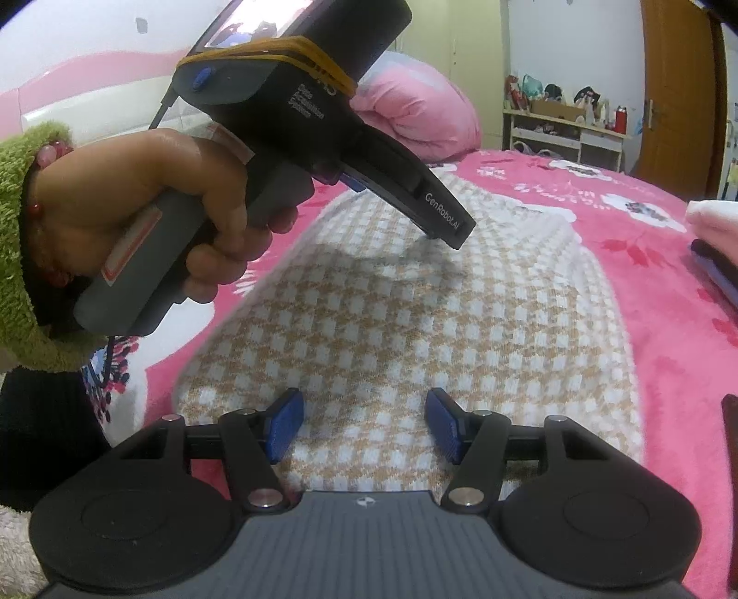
(1) What's the distance to point (577, 396) from the camera position? I need it in centimetres. Roughly is fine.
Solution: ~14 centimetres
(2) Which is nearer in depth, point (231, 348) or point (576, 429)?
Solution: Point (576, 429)
(3) Work out how far point (580, 95) is from the camera's viewpoint. I need it in centimetres. Roughly is fine.
Solution: ~161 centimetres
(4) For this image, is point (496, 81) less than 400 centimetres away from the camera? Write 1 for yes and 0 for no.
Solution: 1
(5) From where this photo was taken, how far away is point (523, 90)? I need it in centimetres. Roughly is fine.
Solution: ~173 centimetres
(6) Estimate the true distance between point (576, 429) and point (523, 90). I need it in centimetres. Roughly is fine.
Solution: ~243 centimetres
(7) Estimate depth: point (250, 339). I need it in centimetres. Roughly is fine.
Solution: ~16 centimetres
(8) So how far is point (580, 95) from point (496, 81)? I need it in centimetres. Roughly is fine.
Solution: ~62 centimetres
